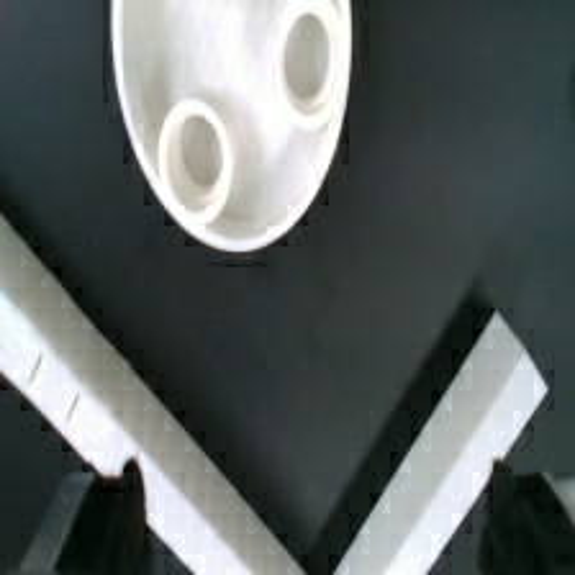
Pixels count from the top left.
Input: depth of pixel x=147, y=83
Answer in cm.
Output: Around 19.6 cm
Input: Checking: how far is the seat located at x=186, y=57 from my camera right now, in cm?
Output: Around 19.7 cm
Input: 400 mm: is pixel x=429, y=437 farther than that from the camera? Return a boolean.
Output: False
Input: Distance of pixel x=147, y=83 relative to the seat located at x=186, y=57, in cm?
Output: Around 2.0 cm
